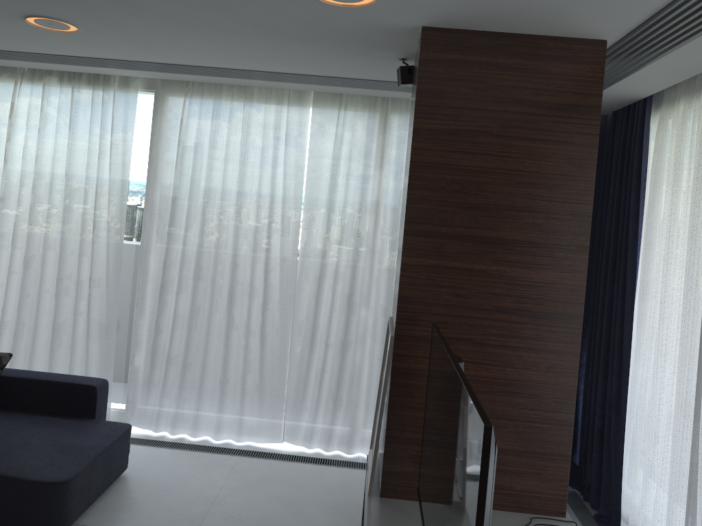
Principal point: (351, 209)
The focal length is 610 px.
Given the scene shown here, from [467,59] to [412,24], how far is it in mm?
285

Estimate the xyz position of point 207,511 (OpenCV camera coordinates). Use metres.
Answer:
(-0.79, 1.67, 3.35)

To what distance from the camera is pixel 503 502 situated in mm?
2588

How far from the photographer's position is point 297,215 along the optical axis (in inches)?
170

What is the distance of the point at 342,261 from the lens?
4335 mm

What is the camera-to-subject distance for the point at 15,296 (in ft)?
14.8

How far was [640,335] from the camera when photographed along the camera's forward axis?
11.6 feet

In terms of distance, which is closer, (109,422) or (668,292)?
(668,292)

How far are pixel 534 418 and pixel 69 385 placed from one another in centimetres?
282

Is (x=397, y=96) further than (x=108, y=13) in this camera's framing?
Yes

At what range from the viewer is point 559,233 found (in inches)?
102

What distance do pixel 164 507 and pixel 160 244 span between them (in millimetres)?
1789

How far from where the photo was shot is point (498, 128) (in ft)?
8.56

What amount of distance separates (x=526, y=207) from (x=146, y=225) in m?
2.97

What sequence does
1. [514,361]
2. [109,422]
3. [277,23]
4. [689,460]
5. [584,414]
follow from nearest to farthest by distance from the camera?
[514,361]
[277,23]
[689,460]
[109,422]
[584,414]

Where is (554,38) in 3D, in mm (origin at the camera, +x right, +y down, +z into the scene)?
(873, -732, 2601)

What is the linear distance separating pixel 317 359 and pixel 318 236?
2.88ft

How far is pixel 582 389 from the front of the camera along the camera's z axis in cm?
424

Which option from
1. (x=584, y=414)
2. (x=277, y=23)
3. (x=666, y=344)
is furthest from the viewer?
(x=584, y=414)

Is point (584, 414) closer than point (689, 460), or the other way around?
point (689, 460)

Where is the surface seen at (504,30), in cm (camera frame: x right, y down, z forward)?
(66, -76, 259)

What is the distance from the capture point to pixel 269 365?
434 centimetres

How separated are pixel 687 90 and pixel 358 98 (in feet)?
6.75
